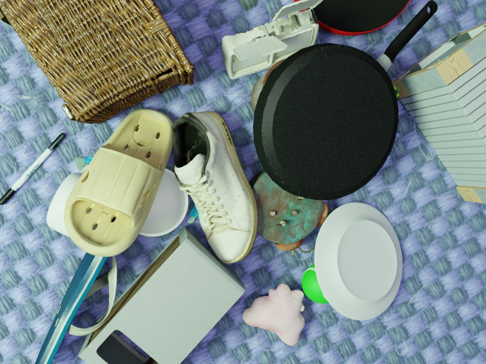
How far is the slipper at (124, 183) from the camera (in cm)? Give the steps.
Opposite edges: (157, 110), (86, 252)
Actual span across the view ≈ 22.4 cm
Span in the image = sqrt((157 - 86)^2 + (252 - 110)^2) = 159 px
Focal length ≈ 460 px
Distance = focal length * actual span / span in the image = 460 * 22.4 / 159 = 64.8 cm
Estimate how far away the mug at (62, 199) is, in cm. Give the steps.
Opposite edges: (72, 173), (60, 233)
Actual span across the view ≈ 9.4 cm
Span in the image = sqrt((72 - 60)^2 + (233 - 173)^2) = 61 px
Distance = focal length * actual span / span in the image = 460 * 9.4 / 61 = 70.9 cm
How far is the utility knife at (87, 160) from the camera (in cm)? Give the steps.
Opposite edges: (75, 163), (173, 165)
Actual span across the view ≈ 15.8 cm
Span in the image = sqrt((173 - 75)^2 + (165 - 163)^2) = 98 px
Distance = focal length * actual span / span in the image = 460 * 15.8 / 98 = 74.2 cm
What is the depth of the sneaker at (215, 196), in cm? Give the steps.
Opposite edges: (186, 113), (242, 259)
Actual span across the view ≈ 23.3 cm
Span in the image = sqrt((242 - 186)^2 + (259 - 113)^2) = 156 px
Distance = focal length * actual span / span in the image = 460 * 23.3 / 156 = 68.7 cm
